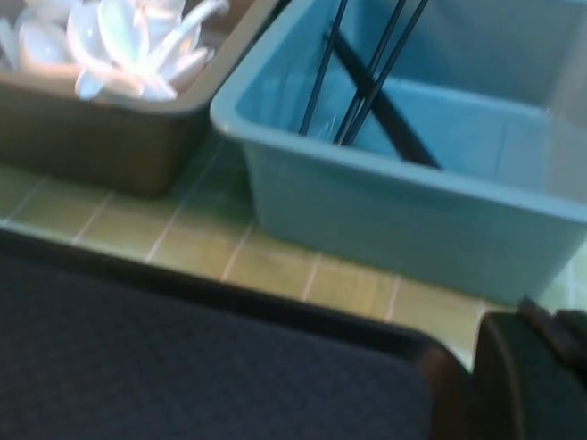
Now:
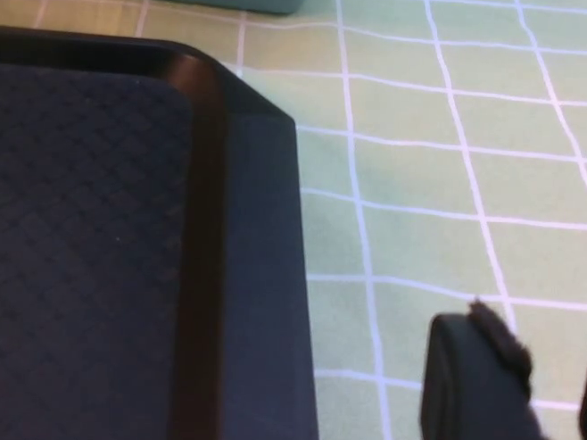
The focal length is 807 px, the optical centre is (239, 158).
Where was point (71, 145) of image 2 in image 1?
[330, 415]
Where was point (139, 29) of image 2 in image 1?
[390, 309]
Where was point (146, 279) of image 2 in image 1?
out of view
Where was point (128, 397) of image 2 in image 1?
out of view
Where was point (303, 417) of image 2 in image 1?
out of view
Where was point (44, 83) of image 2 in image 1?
[311, 350]
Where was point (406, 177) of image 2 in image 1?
out of view
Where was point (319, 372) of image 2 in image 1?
out of view
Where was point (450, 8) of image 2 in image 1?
out of view
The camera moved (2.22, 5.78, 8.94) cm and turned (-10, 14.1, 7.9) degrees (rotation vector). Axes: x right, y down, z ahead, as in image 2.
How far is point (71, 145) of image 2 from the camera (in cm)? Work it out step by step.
Match in image 1: (330, 415)
Lens distortion: small
Corrected for the turn = (330, 415) rotated by (10, -14.1, -7.9) degrees = (155, 265)
Shift in y = 265 - 145 = 120 px
Pixels from centre = 265 - 158 = 107 px
Depth = (focal length * move down - pixels from centre * move ahead) / shift = (807 * 5.78 - 107 * 8.94) / 120 = (4664.46 - 956.58) / 120 = 3707.88 / 120 = 30.9 cm
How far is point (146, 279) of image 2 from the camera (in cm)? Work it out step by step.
Match in image 1: out of view, so can't triangulate
Depth: about 26.5 cm
